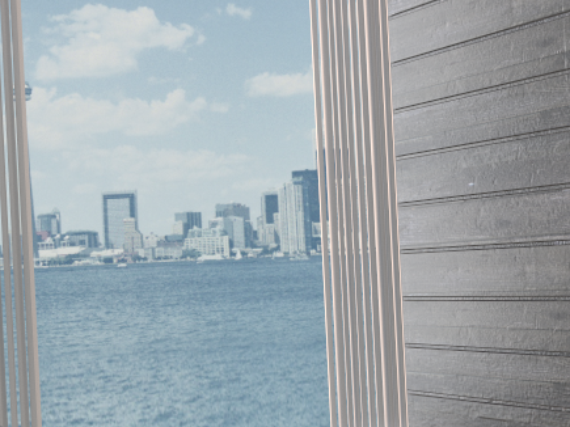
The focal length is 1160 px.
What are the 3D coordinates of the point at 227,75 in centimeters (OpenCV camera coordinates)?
(-161, -384, 3252)

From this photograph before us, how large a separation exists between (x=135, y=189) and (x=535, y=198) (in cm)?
3001

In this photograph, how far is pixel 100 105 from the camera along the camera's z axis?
3240 centimetres

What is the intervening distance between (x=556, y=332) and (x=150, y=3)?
101 feet

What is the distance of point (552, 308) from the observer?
265 centimetres

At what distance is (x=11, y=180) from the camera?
3.06 m

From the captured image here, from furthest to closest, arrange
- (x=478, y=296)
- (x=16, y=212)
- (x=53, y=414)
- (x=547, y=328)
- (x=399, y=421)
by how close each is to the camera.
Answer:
(x=53, y=414)
(x=399, y=421)
(x=16, y=212)
(x=478, y=296)
(x=547, y=328)

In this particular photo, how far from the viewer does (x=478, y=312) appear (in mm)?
2866

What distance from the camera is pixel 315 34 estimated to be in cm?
359

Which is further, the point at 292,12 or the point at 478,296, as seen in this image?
the point at 292,12

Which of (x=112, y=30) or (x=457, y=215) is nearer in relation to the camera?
(x=457, y=215)

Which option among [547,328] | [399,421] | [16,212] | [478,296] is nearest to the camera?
[547,328]

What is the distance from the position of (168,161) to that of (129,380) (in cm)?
619

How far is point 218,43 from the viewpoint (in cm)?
3255

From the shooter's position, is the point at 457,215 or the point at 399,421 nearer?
the point at 457,215

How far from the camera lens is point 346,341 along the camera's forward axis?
3.58 m

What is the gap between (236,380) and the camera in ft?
105

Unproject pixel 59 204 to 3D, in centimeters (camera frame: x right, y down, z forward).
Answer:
(-628, -23, 3227)

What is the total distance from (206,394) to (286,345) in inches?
103

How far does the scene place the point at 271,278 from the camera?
3229cm

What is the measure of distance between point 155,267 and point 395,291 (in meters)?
28.8

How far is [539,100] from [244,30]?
99.5 feet

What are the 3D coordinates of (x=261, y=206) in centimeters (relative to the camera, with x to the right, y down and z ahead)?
(-66, -19, 3237)
